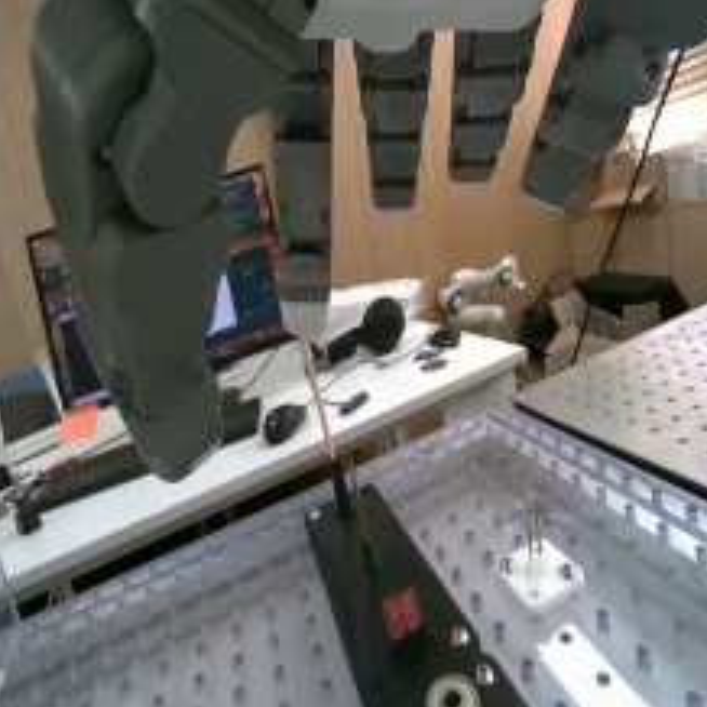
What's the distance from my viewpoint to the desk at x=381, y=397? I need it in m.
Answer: Roughly 0.836 m
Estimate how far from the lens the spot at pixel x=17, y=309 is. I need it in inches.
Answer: Roughly 91.6 in
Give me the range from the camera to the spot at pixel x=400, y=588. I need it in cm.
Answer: Roughly 28.5 cm
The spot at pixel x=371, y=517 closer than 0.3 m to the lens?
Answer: No
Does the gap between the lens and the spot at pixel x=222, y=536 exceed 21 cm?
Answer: Yes
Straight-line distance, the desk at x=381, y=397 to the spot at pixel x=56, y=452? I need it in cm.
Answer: Roughly 88.2 cm
